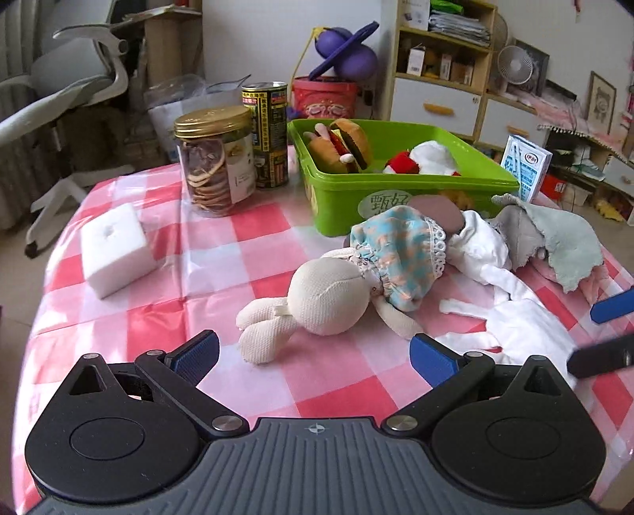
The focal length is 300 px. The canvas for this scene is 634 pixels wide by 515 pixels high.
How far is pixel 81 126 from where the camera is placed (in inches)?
41.08

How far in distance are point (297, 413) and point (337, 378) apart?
35 mm

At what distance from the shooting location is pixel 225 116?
255mm

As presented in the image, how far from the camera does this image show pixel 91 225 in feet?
0.818

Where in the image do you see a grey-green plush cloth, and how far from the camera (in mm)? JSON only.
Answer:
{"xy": [562, 241], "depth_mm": 202}

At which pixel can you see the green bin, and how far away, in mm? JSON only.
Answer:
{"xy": [396, 185], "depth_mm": 252}

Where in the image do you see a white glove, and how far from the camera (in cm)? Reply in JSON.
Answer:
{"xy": [519, 329], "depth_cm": 17.2}

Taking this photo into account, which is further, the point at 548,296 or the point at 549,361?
the point at 548,296

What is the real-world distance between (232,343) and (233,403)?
1.80 inches

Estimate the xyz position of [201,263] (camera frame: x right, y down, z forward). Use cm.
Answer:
(-10.4, -0.4, 25.6)

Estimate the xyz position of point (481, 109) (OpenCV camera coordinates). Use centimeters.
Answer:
(65.3, -62.4, 91.9)

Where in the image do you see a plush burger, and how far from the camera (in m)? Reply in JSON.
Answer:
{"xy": [340, 146], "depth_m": 0.308}

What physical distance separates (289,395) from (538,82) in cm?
175.5

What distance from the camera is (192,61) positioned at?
1.071 m

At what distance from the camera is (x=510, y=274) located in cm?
20.7

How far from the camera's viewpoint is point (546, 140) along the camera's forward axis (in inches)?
37.13

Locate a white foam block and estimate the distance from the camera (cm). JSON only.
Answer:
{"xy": [115, 249], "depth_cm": 22.3}

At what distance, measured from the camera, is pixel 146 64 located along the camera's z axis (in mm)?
805

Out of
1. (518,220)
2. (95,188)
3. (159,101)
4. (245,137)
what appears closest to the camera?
(518,220)

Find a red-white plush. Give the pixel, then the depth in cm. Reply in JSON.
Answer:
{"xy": [424, 158], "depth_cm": 31.7}

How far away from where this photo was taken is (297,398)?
0.558 ft

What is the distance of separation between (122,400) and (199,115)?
0.292 meters

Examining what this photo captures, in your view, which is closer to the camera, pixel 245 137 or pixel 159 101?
pixel 245 137
